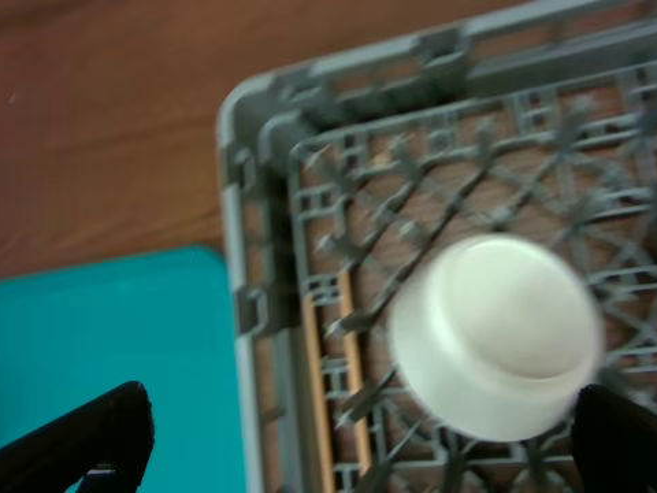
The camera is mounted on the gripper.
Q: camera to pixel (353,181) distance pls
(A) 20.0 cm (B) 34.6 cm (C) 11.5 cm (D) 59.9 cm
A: B
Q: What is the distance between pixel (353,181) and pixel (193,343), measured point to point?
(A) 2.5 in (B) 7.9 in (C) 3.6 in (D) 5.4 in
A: B
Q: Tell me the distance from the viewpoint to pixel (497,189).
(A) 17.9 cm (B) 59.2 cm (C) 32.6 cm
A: C
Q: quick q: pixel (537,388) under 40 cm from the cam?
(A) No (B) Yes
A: B
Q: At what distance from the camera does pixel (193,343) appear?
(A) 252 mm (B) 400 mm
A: B
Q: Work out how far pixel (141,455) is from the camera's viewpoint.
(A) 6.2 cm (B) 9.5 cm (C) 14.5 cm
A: B
